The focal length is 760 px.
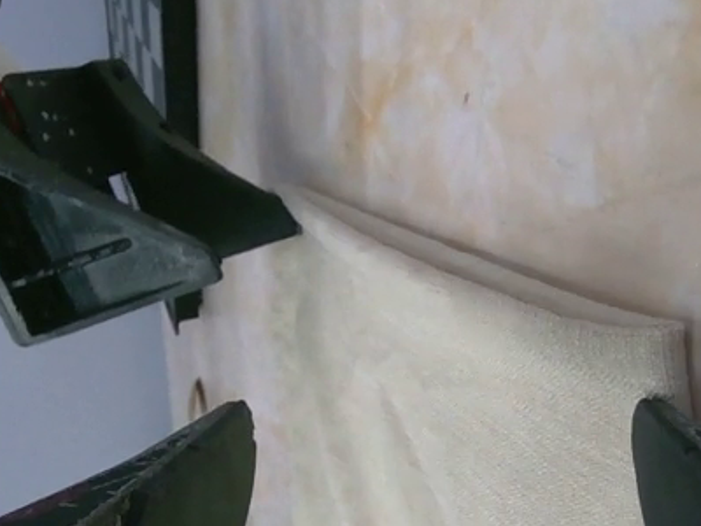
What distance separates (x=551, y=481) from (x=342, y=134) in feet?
0.519

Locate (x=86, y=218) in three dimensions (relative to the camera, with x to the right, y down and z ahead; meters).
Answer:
(-0.095, -0.016, 0.297)

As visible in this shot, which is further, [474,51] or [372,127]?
[372,127]

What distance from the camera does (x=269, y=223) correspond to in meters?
0.347

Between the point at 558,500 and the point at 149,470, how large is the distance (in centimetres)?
10.9

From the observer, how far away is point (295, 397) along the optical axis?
1.278 ft

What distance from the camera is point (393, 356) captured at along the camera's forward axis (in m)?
0.264

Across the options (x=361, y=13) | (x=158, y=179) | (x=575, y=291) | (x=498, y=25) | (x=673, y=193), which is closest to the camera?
(x=673, y=193)

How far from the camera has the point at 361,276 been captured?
285 millimetres

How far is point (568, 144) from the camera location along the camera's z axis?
0.536 feet

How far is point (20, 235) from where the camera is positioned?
0.307 m

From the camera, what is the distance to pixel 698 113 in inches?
5.02

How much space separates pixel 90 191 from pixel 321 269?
0.305ft

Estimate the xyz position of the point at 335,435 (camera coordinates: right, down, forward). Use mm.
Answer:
(-6, 76, 335)

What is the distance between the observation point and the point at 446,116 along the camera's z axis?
0.705 feet

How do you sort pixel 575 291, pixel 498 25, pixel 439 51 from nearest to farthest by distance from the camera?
pixel 575 291 → pixel 498 25 → pixel 439 51

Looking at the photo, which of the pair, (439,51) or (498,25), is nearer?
(498,25)

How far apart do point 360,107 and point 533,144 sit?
108mm

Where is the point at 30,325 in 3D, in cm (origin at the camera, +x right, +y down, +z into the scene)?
(-11.8, 2.4, 30.3)

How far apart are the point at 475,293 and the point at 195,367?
1.640ft

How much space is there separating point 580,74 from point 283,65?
21.1 cm

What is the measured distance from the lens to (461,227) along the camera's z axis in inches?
8.33

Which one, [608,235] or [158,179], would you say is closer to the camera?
[608,235]
